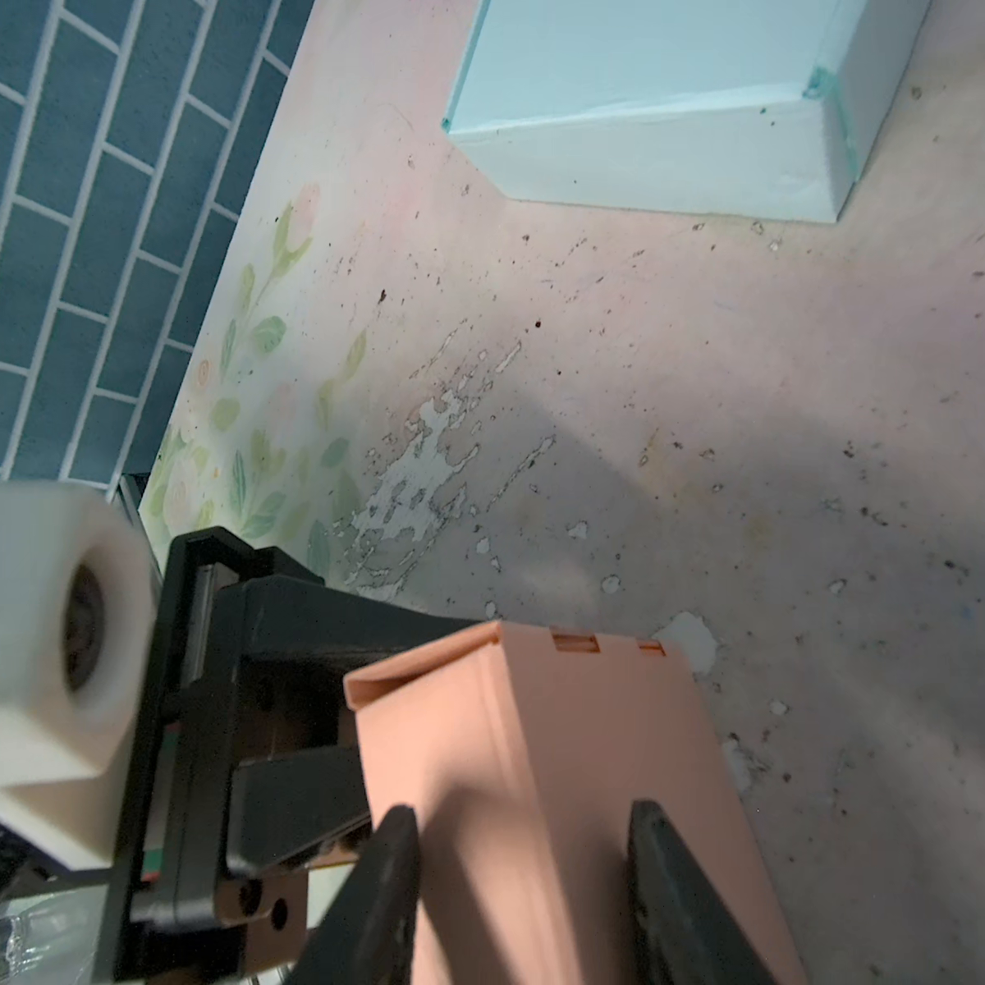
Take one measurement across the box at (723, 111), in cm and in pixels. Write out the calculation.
True span ≈ 15.3 cm
Opposite edges: (447, 111), (886, 111)
Span in pixels = 886 - 447 = 439 px
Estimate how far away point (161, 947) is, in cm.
11.7
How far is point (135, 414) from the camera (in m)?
0.55
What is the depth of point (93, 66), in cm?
41.6
